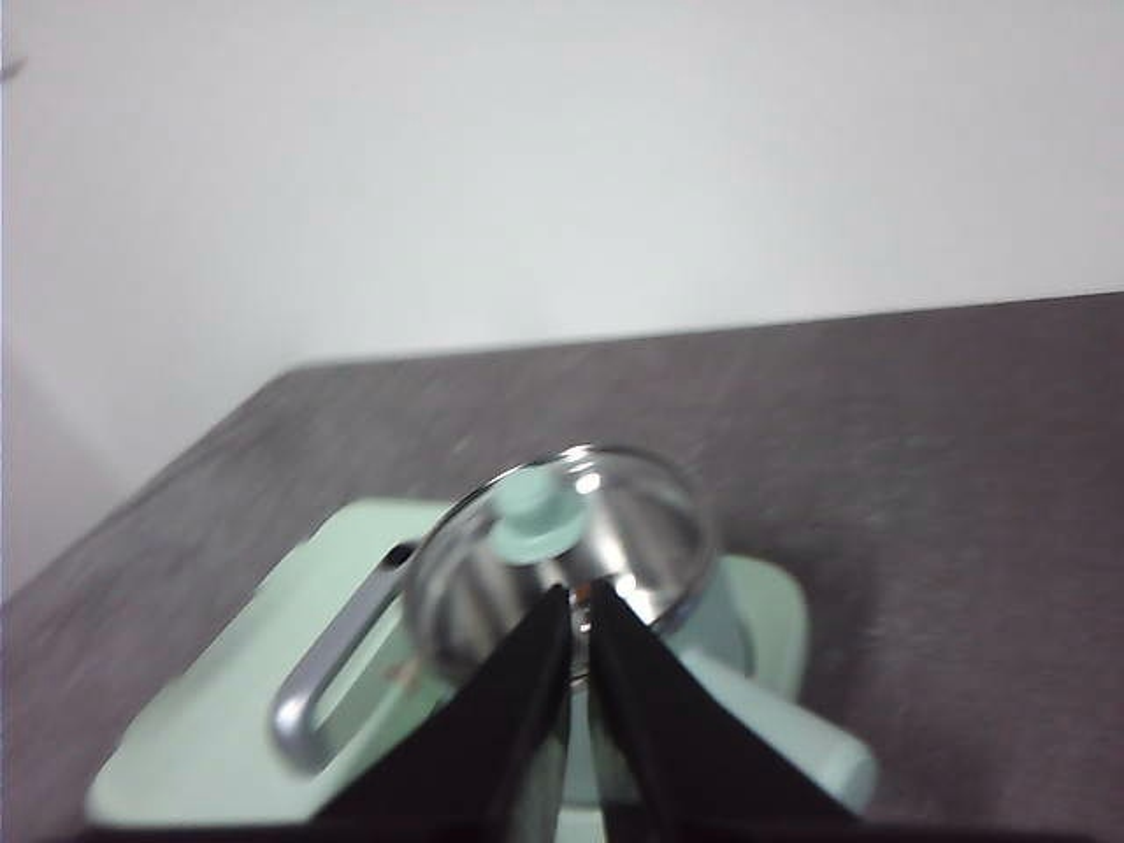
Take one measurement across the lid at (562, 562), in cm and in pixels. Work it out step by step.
Real size: about 14.9 cm
Edge pixels: (414, 638), (694, 495)
Size in pixels = sqrt((694 - 414)^2 + (638 - 495)^2) = 314 px
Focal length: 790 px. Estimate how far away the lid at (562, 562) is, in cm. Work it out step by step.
Distance from the camera = focal length * real size / size in pixels = 790 * 14.9 / 314 = 37.5 cm
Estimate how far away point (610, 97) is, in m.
0.72
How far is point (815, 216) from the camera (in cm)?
71.6
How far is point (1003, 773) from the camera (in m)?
0.37
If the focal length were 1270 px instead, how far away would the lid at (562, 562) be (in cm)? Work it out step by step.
Distance from the camera = focal length * real size / size in pixels = 1270 * 14.9 / 314 = 60.3 cm
